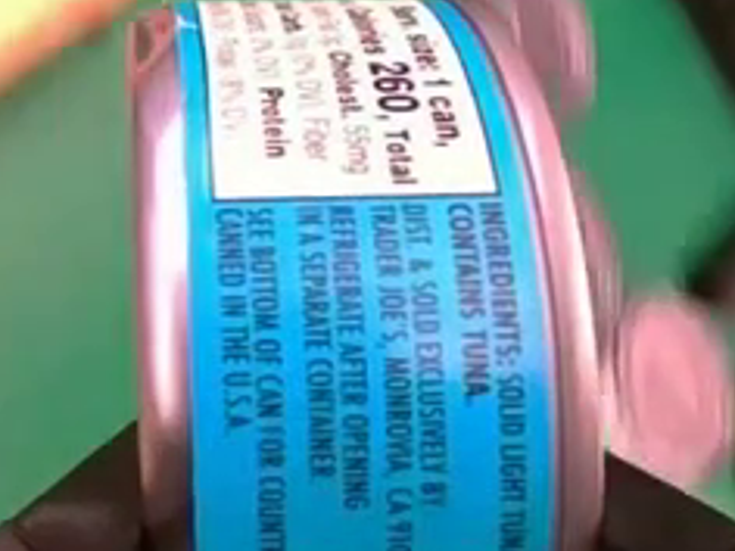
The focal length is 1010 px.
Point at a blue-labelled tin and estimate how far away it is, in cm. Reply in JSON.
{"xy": [353, 325], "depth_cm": 7.3}
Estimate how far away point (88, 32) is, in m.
0.34
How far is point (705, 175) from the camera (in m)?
0.56
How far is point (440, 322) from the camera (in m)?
0.07
